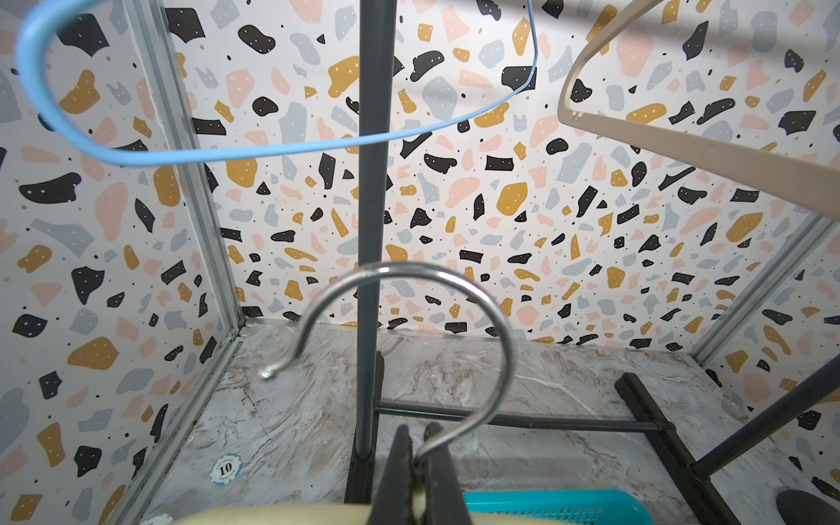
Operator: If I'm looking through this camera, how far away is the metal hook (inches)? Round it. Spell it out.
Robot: Three inches.
